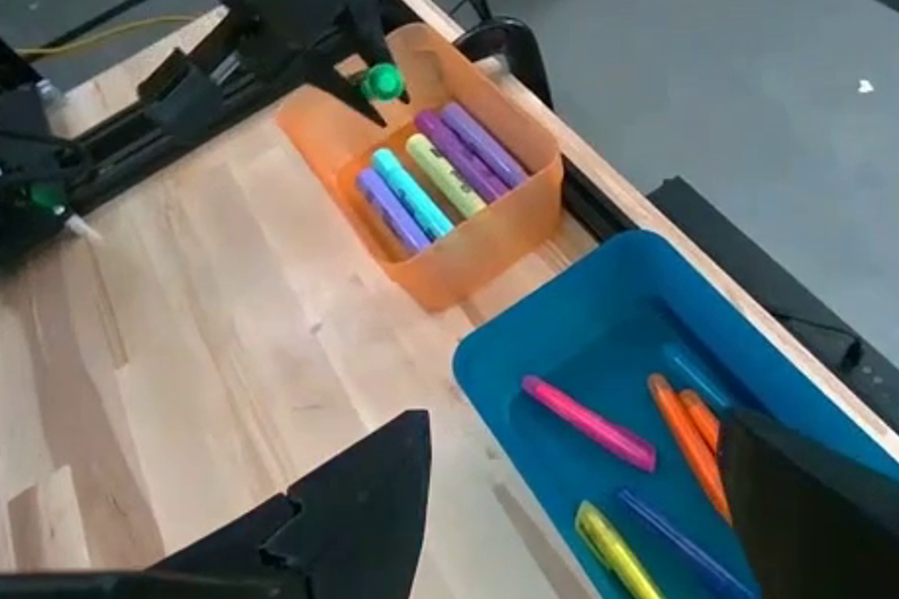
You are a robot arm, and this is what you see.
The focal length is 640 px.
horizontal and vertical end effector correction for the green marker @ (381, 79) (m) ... 0.089 left, then 0.059 up
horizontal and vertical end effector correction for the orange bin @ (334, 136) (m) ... 0.150 left, then 0.021 up
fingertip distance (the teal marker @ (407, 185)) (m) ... 0.362
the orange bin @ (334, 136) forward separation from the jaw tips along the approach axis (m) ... 0.394
